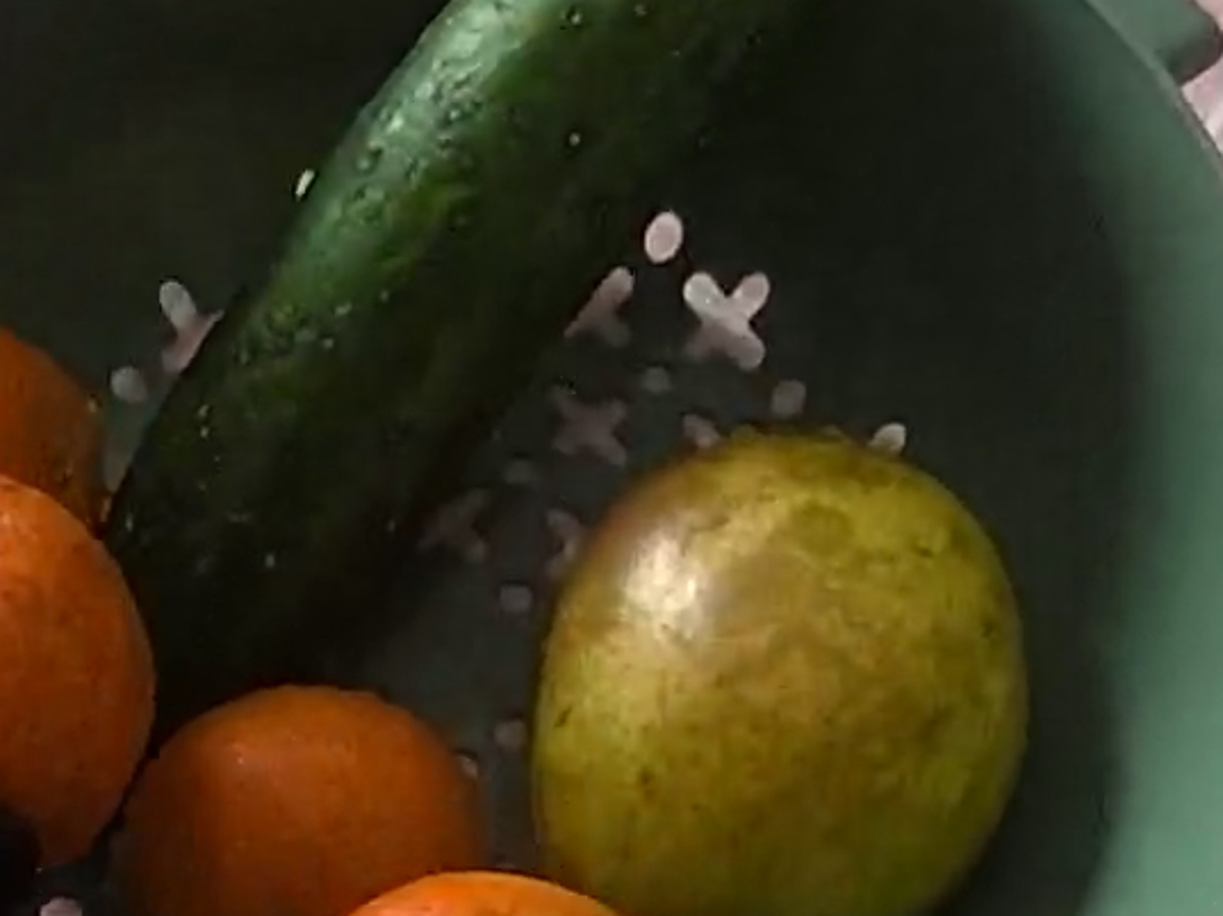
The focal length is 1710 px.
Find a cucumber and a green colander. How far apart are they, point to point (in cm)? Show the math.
Cucumber: pixel (543, 110), depth ≈ 19.2 cm
Green colander: pixel (48, 110), depth ≈ 22.3 cm
Difference across the image ≈ 6.9 cm
Depth difference = 22.3 − 19.2 = 3.1 cm
Total distance = √(difference across the image² + depth difference²) = √(6.9² + 3.1²) = 7.6 cm
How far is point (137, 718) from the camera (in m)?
0.172
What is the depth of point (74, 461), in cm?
20.8
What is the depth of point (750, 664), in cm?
18.4
